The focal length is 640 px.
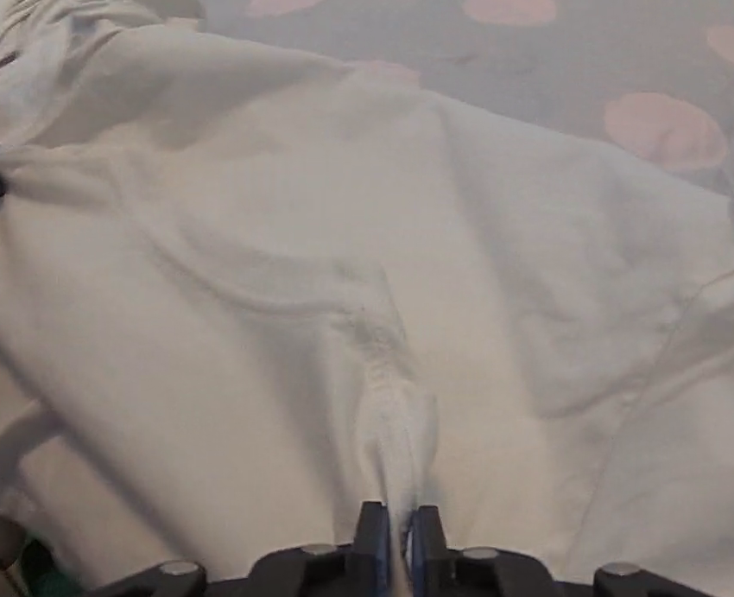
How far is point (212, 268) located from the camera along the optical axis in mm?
230

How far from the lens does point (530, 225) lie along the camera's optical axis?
259 mm

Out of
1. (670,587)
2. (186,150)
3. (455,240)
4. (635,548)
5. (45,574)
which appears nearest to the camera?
(670,587)

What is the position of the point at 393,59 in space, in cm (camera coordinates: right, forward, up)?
(1.5, 38.9, 15.1)

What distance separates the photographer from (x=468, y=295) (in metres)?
0.255

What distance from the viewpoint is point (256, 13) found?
0.468 m

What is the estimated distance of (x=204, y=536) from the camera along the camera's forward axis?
17.7 centimetres

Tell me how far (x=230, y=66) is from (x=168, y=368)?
0.197m

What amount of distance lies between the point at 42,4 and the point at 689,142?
1.768 feet

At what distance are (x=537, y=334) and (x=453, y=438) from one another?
0.050 m

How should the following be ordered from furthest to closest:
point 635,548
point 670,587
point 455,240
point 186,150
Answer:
1. point 186,150
2. point 455,240
3. point 635,548
4. point 670,587

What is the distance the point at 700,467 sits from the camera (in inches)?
5.89

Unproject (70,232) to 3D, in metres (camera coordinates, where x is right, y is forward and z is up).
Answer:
(-0.140, 0.283, 0.033)

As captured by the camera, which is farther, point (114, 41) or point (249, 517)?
point (114, 41)

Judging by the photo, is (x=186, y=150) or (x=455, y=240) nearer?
(x=455, y=240)

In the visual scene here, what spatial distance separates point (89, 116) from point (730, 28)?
42.6 cm

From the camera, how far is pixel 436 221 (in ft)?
0.924

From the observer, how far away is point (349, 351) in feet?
0.583

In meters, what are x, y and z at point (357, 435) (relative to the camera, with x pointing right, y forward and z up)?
(-0.003, 0.159, -0.034)

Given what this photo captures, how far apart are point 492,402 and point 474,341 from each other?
0.027 meters

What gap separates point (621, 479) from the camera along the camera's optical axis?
0.165 metres

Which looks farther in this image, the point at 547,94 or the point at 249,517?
the point at 547,94

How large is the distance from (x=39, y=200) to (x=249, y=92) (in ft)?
0.418
